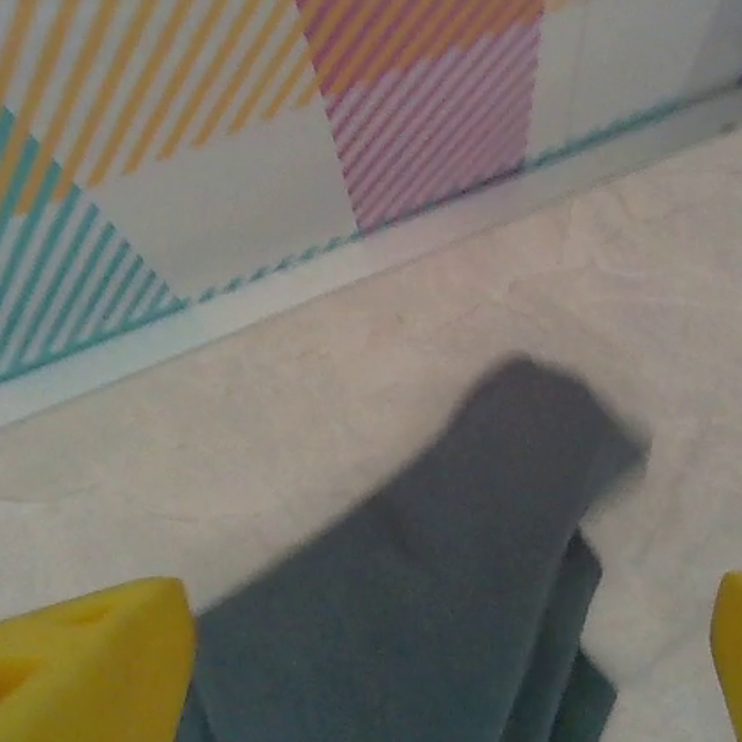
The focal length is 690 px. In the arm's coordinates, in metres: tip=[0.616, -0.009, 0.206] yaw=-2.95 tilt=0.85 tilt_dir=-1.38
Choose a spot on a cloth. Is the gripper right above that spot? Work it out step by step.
Cloth: pixel (409, 640)
Spot straight below the gripper: (450, 628)
Gap right in the image: about -0.015 m
Gap up in the image: about -0.004 m
Image right, in the arm's axes = (cos(yaw), sin(yaw)) = (cos(-2.95), sin(-2.95)) = (-0.982, -0.190)
Image up, in the arm's axes = (-sin(yaw), cos(yaw)) = (0.190, -0.982)
Move = gap right * image right + gap up * image up = -0.015 * (-0.982, -0.190) + (-0.004) * (0.190, -0.982) = (0.014, 0.007) m
Goal = tip + move = (0.616, -0.009) + (0.014, 0.007) = (0.630, -0.002) m
Length of the move = sqrt(0.014^2 + 0.007^2) = 0.016 m
Lined up (within 0.02 m)? 0.016 < 0.02, so yes
